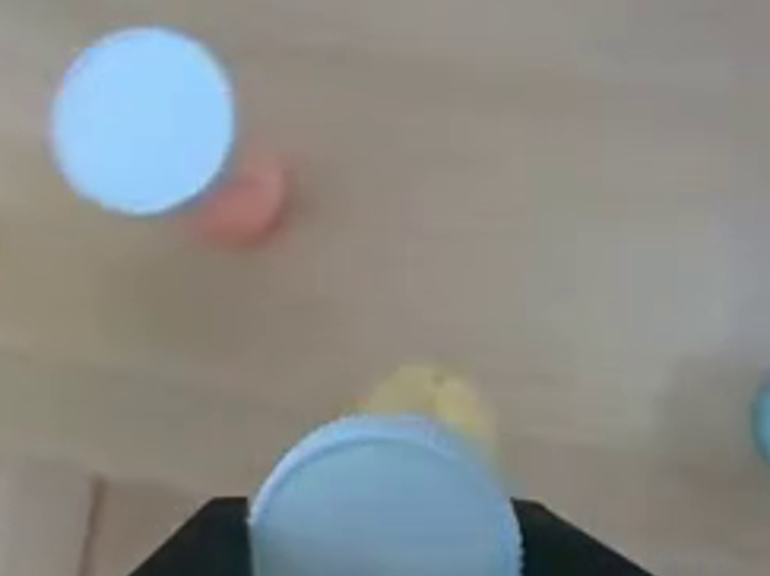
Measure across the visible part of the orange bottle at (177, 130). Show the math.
Physical size ≈ 2.5 cm
Edges: (150, 217), (205, 45)
Size in pixels = √((205 − 150)² + (217 − 45)²) = 181 px
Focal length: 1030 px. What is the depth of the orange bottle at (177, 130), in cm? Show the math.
Depth = focal length × physical size / size in pixels = 1030 × 2.5 / 181 = 14.2 cm
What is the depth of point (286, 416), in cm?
20.1
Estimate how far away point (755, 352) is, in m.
0.187
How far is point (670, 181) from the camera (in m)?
0.190
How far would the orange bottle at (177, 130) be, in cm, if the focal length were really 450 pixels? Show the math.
Depth = focal length × physical size / size in pixels = 450 × 2.5 / 181 = 6.2 cm
